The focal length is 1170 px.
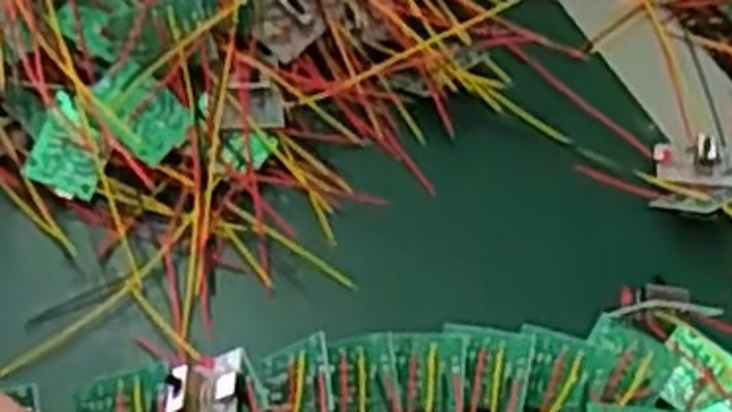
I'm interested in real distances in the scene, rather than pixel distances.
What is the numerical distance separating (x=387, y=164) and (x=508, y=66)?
66 millimetres

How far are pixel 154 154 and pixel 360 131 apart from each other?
0.260 ft

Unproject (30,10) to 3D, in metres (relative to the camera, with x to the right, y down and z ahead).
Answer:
(-0.124, -0.072, 0.460)

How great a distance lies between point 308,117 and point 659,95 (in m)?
0.146

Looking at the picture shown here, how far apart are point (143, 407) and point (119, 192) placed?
4.06 inches

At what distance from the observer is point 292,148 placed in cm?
46.4

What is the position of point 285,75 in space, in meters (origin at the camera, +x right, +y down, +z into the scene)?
(-0.031, -0.051, 0.471)

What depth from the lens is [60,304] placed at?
0.438m

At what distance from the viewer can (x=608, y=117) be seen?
47.3cm

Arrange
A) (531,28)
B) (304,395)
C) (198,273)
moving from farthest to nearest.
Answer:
(531,28), (198,273), (304,395)

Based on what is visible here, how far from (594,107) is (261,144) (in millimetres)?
136

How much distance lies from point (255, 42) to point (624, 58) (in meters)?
0.156

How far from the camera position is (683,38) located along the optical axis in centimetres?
50.6

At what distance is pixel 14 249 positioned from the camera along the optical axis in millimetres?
455

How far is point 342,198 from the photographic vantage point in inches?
17.82

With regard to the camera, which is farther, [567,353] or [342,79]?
[342,79]

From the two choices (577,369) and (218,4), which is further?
(218,4)

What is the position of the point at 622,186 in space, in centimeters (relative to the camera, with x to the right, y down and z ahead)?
(9.7, -0.8, 43.9)

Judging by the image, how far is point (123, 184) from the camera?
1.506 feet

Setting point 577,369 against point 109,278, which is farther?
point 109,278

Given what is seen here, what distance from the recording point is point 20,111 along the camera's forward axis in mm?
468

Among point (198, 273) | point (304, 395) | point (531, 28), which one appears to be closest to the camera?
point (304, 395)

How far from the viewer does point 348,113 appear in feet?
1.545
